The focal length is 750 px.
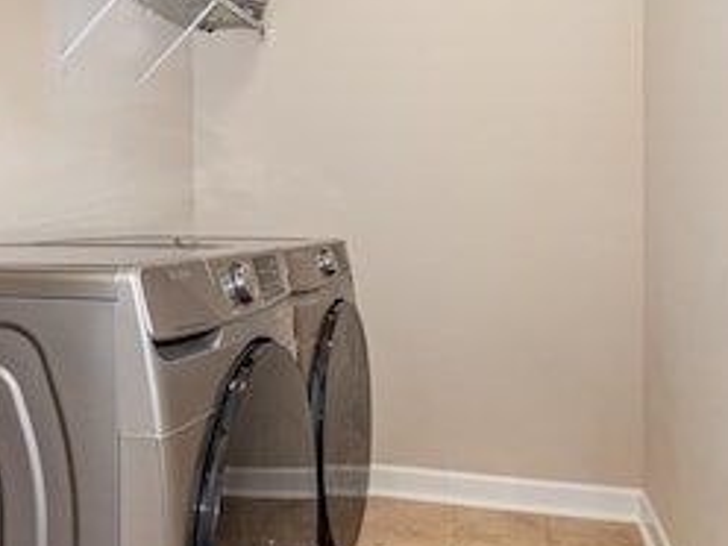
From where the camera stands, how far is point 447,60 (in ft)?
9.09

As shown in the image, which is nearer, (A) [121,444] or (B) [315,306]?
(A) [121,444]

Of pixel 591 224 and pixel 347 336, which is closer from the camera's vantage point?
pixel 347 336

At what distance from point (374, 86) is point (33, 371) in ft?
7.13

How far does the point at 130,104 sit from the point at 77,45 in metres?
0.41

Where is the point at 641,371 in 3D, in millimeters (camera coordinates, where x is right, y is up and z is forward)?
(906, -319, 2750)

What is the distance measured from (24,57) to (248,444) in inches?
51.7

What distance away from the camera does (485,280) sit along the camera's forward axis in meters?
2.82

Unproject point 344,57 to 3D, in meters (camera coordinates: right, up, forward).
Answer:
(-0.09, 0.83, 2.82)

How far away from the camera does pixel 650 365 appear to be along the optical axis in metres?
2.62

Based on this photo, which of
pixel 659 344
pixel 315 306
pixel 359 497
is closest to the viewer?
pixel 315 306

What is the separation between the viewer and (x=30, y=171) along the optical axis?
6.16 feet

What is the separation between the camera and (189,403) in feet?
2.98

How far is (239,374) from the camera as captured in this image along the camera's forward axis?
1053mm

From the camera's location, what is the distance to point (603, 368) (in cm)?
278

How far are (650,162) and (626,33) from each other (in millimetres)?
474

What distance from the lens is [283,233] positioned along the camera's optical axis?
2.93m

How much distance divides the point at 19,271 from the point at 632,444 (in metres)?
2.40

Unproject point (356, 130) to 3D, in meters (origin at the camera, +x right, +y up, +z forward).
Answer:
(-0.05, 0.55, 2.85)

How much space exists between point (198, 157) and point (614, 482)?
1.93 meters

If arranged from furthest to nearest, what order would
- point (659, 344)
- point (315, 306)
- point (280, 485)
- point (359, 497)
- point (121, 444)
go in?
1. point (659, 344)
2. point (359, 497)
3. point (315, 306)
4. point (280, 485)
5. point (121, 444)

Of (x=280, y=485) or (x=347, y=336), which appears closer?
(x=280, y=485)

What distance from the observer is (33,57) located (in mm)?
1849
